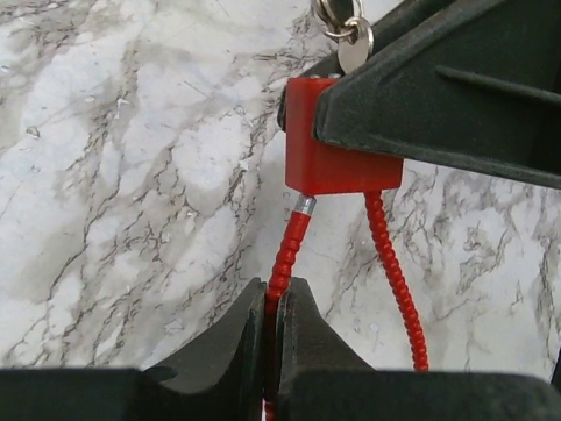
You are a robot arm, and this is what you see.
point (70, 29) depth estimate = 31.3cm.
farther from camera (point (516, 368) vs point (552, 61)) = Point (516, 368).
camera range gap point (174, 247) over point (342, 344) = 20.1cm.
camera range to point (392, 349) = 32.3cm.
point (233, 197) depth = 31.6cm.
